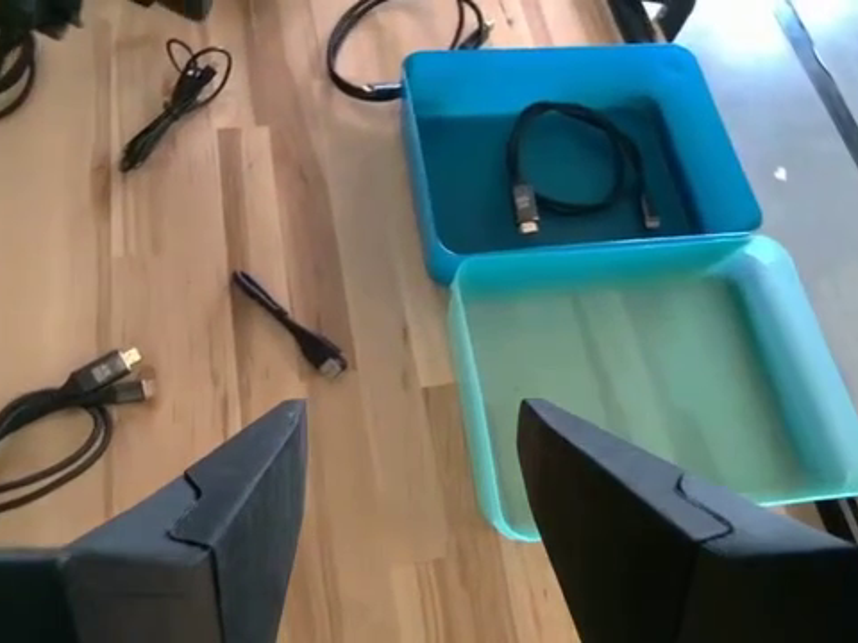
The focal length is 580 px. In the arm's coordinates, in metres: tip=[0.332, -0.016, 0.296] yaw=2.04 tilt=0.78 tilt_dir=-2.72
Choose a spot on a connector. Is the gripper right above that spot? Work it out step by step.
Connector: at (524, 197)
Going straight down, the gripper lands at: (362, 535)
Gap right in the image ≈ 0.131 m
Gap up in the image ≈ 0.260 m
Image right, in the arm's axes = (cos(yaw), sin(yaw)) = (cos(2.04), sin(2.04)) = (-0.452, 0.892)
Image up, in the arm's axes = (-sin(yaw), cos(yaw)) = (-0.892, -0.452)
Move = gap right × image right + gap up × image up = 0.131 × (-0.452, 0.892) + 0.260 × (-0.892, -0.452) = (-0.291, -0.001) m
Target = tip + move = (0.332, -0.016) + (-0.291, -0.001) = (0.041, -0.017) m
Length of the move = √((-0.291)² + (-0.001)²) = 0.291 m
Lined up (within 0.02 m)? 0.291 ≥ 0.02, so no
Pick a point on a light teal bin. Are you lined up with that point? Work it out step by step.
Light teal bin: at (655, 333)
Going straight down, the gripper lands at: (362, 535)
Gap right in the image ≈ 0.235 m
Gap up in the image ≈ 0.153 m
Image right, in the arm's axes = (cos(yaw), sin(yaw)) = (cos(2.04), sin(2.04)) = (-0.452, 0.892)
Image up, in the arm's axes = (-sin(yaw), cos(yaw)) = (-0.892, -0.452)
Move = gap right × image right + gap up × image up = 0.235 × (-0.452, 0.892) + 0.153 × (-0.892, -0.452) = (-0.243, 0.140) m
Target = tip + move = (0.332, -0.016) + (-0.243, 0.140) = (0.089, 0.124) m
Length of the move = √((-0.243)² + 0.140²) = 0.280 m
Lined up (within 0.02 m)? 0.280 ≥ 0.02, so no
